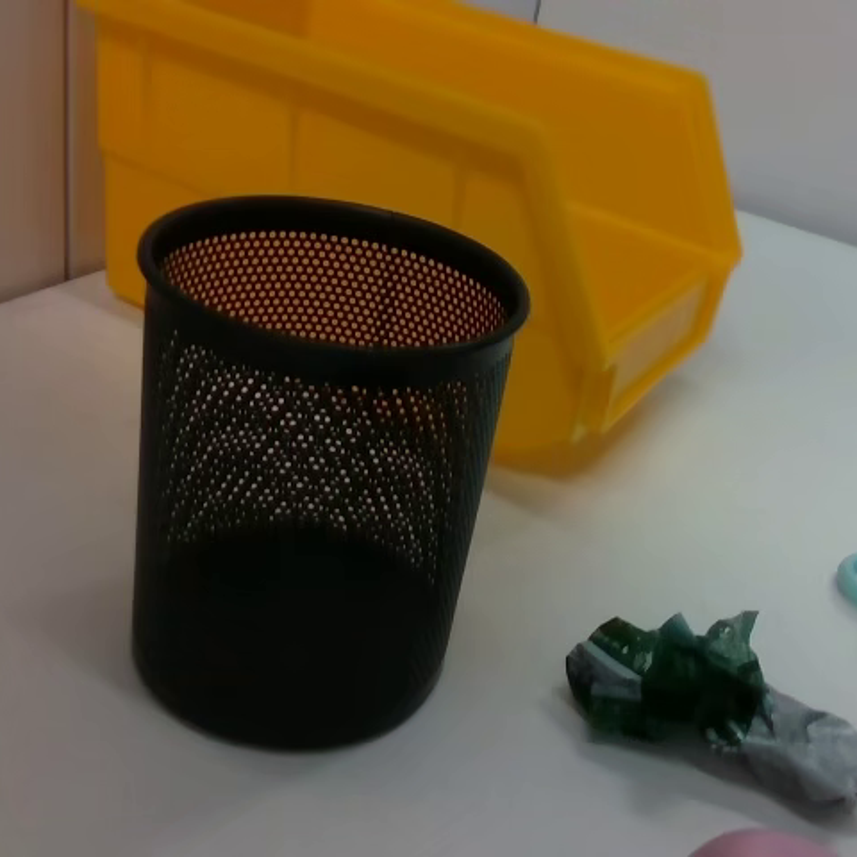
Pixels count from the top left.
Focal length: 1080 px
Question: Out of the pen holder and the yellow bin, which is closer in?
Answer: I'd say the pen holder.

Question: In this image, is the pen holder narrower than 3 centimeters? (Y/N)
Answer: N.

Question: How far is the pen holder near (315, 465) from the yellow bin near (459, 179)? (in centimeters)
Answer: About 13.8 centimeters apart.

Question: how long is the pen holder actually, not in the image
(in centimeters)
Answer: It comes to about 13.0 centimeters.

